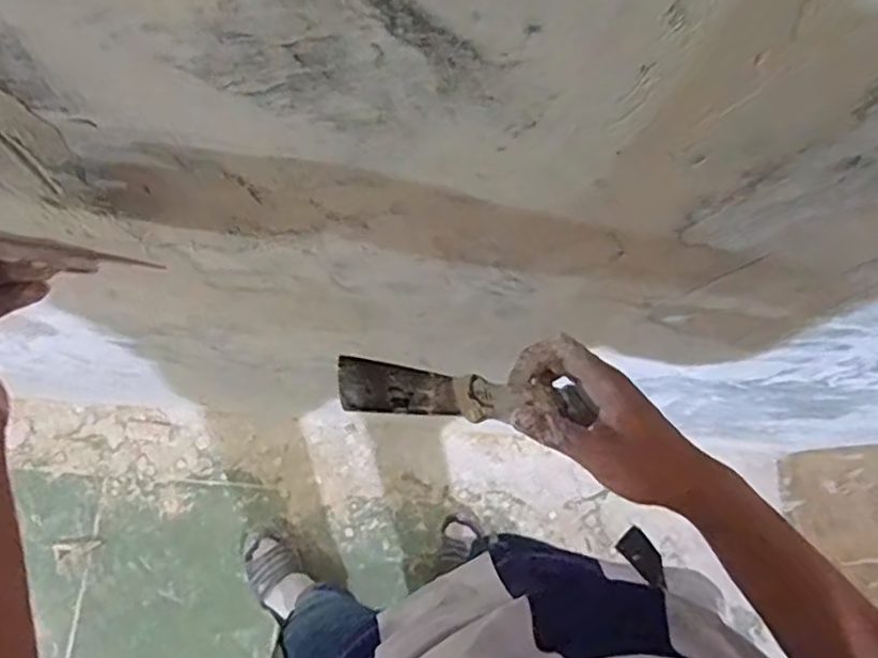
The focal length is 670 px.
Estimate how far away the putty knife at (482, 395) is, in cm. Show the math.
Edges: (338, 382), (592, 403)
Real span parallel to the image plane: about 16.6 cm
Span in the image = sqrt((592 - 338)^2 + (403 - 382)^2) = 255 px
Distance from the camera = focal length * real span / span in the image = 670 * 16.6 / 255 = 43.6 cm
